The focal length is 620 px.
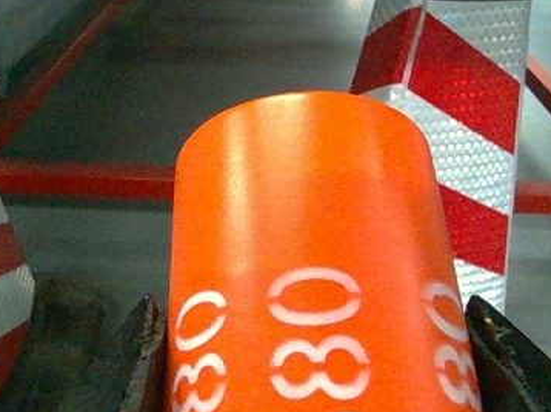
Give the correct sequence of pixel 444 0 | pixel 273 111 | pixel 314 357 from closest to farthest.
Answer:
pixel 314 357
pixel 273 111
pixel 444 0

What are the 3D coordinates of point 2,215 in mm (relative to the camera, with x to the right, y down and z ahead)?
(-308, 11, 691)

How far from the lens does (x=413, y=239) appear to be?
8.4cm

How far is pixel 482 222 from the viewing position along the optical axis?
0.598m

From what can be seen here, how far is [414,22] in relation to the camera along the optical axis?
0.508 m

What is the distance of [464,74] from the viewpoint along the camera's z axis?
52.6cm

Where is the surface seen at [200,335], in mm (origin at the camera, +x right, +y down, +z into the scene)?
(-9, 16, 78)

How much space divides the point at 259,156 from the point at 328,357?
0.030 metres

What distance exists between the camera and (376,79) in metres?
0.565

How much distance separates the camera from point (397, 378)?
7.1 centimetres

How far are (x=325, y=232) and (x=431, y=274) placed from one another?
1.7 centimetres

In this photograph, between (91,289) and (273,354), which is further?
(91,289)

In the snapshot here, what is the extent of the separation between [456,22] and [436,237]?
0.462 metres

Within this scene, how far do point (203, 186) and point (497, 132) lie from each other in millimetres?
517

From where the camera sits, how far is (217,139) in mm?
95

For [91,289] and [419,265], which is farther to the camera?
[91,289]

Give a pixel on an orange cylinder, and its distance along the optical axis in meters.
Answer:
(317, 309), 0.073 meters

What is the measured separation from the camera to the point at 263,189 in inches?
3.25
